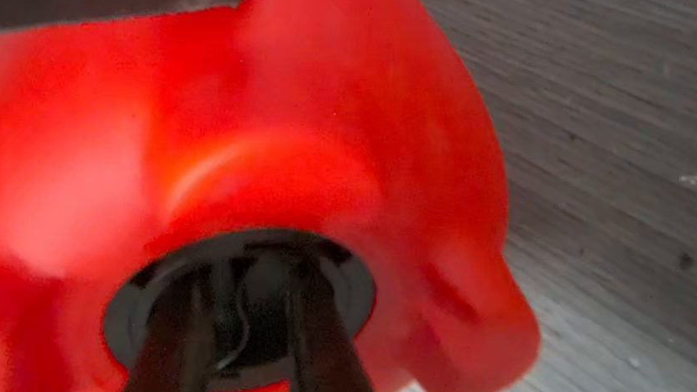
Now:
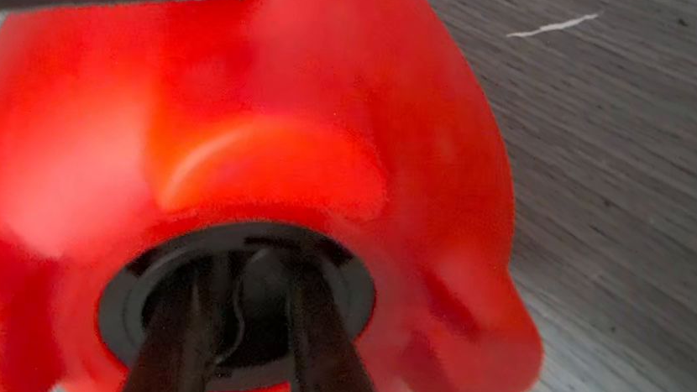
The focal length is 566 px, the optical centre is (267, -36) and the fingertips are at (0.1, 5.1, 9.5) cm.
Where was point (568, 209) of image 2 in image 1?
[536, 145]
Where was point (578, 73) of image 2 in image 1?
[541, 18]
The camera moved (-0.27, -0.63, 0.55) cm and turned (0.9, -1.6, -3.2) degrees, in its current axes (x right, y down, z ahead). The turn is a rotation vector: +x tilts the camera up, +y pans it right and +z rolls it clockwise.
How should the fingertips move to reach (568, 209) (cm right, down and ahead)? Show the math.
Match in image 1: (536, 145)
Lens distortion: small, but non-square pixels can throw off triangulation
Estimated depth ≈ 14.5 cm
Right of the camera ≈ 7.7 cm
Down from the camera ≈ 5.9 cm
Offset = (right, down, depth) − fingertips = (7.7, 5.9, 14.5) − (0.1, 5.1, 9.5) = (7.6, 0.8, 5.0) cm
Is that point where the fingertips would close? no
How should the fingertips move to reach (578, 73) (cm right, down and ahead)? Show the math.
Match in image 1: (541, 18)
Lens distortion: small, but non-square pixels can throw off triangulation
Estimated depth ≈ 15.3 cm
Right of the camera = (x − centre x) × depth / focal length = (578 − 267) × 15.3 / 566 = 8.4 cm
Down from the camera = (y − centre y) × depth / focal length = (73 − (-36)) × 15.3 / 566 = 2.9 cm
Offset = (right, down, depth) − fingertips = (8.4, 2.9, 15.3) − (0.1, 5.1, 9.5) = (8.3, -2.2, 5.8) cm
Is that point where the fingertips would close? no
